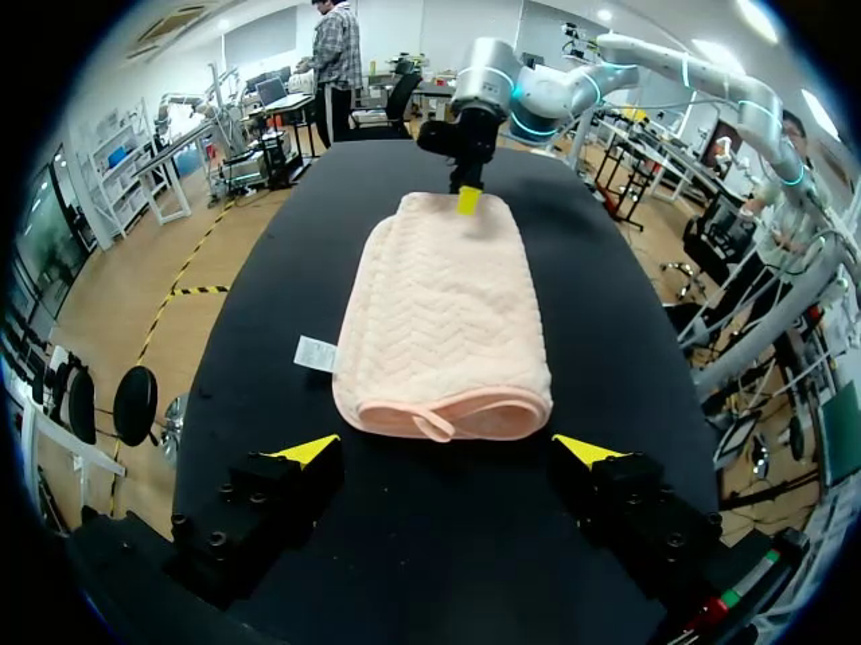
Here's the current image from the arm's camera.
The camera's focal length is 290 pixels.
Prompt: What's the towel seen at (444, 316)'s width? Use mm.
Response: About 213 millimeters.

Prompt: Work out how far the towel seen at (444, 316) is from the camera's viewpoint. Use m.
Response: About 0.271 meters.

